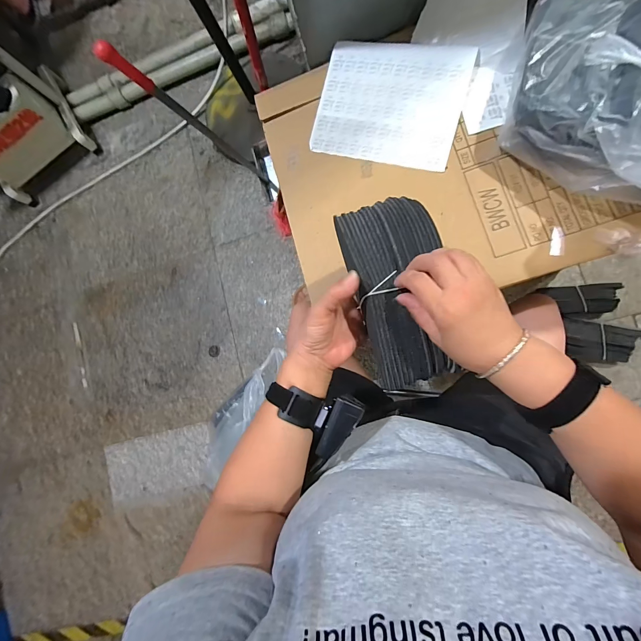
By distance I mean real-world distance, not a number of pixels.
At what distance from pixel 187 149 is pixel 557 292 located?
137.0cm

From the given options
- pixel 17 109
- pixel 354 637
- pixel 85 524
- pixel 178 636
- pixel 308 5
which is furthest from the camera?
pixel 85 524

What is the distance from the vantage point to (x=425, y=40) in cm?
47.7

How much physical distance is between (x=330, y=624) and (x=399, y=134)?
55.6 cm

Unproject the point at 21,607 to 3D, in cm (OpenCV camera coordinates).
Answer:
(-117.1, 113.1, 123.7)

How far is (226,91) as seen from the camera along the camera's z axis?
3.955ft

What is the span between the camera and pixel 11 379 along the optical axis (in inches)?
51.69

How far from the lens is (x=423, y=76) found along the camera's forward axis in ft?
1.55

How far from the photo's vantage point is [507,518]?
0.18 m

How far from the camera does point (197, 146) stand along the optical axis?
1232 millimetres

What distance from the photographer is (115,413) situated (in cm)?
121.6

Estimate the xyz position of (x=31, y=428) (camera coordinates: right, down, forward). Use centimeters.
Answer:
(-116.4, 44.3, 129.5)

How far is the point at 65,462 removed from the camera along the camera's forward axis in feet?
4.15

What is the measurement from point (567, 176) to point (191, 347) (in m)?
1.14

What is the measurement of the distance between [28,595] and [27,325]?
1.06m

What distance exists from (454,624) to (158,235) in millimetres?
1367

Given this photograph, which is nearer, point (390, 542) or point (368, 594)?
point (368, 594)

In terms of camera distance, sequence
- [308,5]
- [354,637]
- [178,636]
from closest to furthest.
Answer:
1. [354,637]
2. [178,636]
3. [308,5]

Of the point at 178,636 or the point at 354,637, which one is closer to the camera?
the point at 354,637

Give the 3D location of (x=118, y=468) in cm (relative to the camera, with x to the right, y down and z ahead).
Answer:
(-77.1, 57.0, 120.7)

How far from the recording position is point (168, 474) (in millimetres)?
1143

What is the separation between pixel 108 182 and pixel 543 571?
1.63 metres

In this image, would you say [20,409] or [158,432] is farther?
[20,409]
